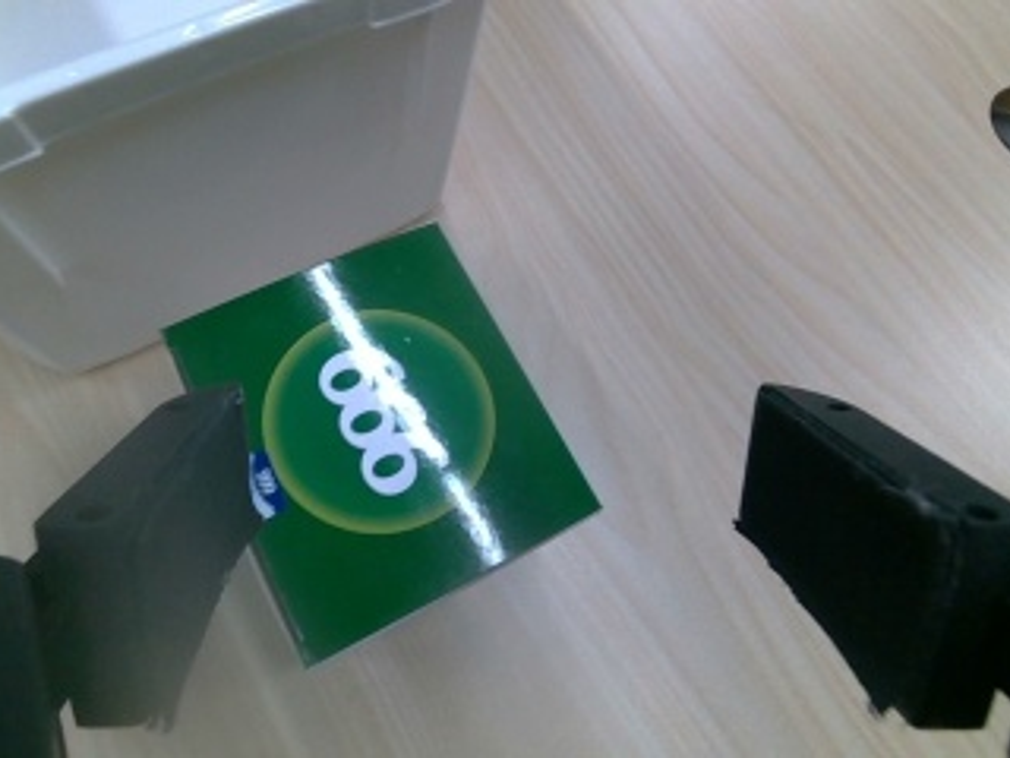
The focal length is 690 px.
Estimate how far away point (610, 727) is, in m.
0.212
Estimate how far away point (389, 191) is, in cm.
22.8
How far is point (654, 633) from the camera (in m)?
0.222
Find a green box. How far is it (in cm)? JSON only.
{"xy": [418, 475], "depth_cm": 15.6}
